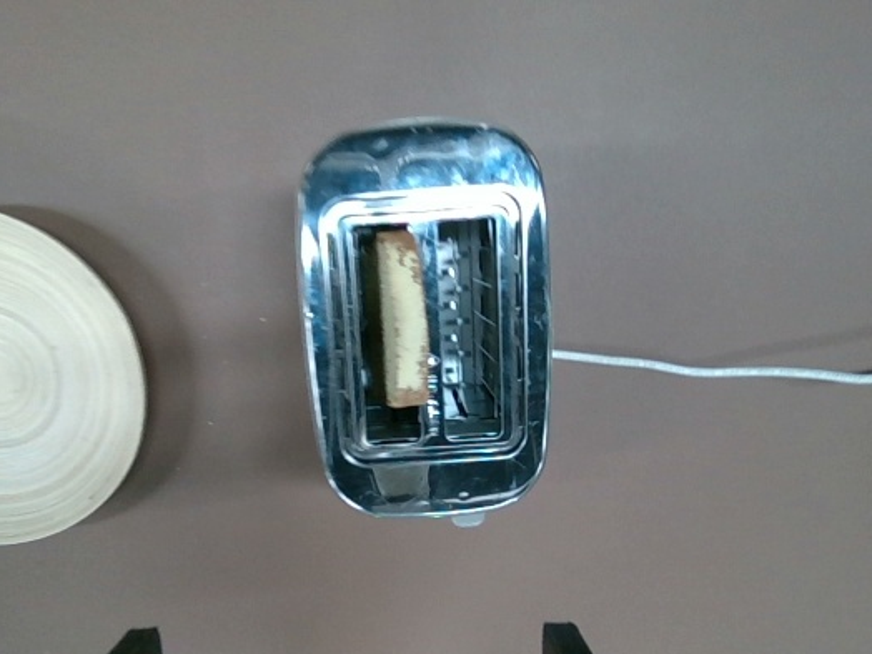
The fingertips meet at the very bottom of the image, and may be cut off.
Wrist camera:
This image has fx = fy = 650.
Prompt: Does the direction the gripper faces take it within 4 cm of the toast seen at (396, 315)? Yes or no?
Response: no

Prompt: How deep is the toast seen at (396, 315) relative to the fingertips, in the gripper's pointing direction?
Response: 20.7 cm

